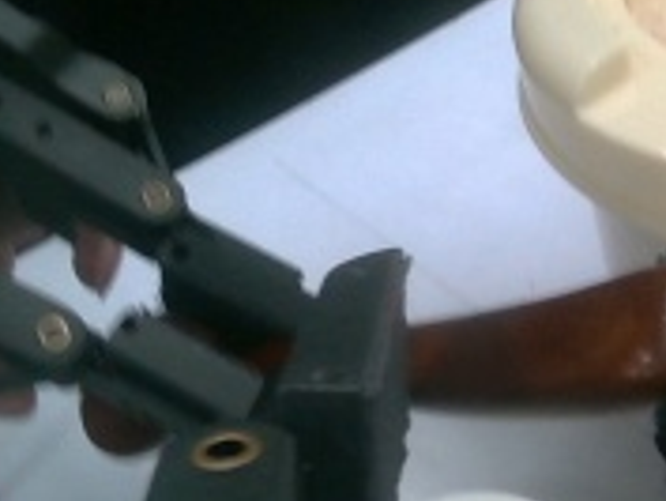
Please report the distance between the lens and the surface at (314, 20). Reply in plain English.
I'd say 1345 millimeters.
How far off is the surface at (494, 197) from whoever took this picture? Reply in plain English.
Close to 396 millimeters.
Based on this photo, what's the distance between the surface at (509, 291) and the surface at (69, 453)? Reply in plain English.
approx 195 millimeters
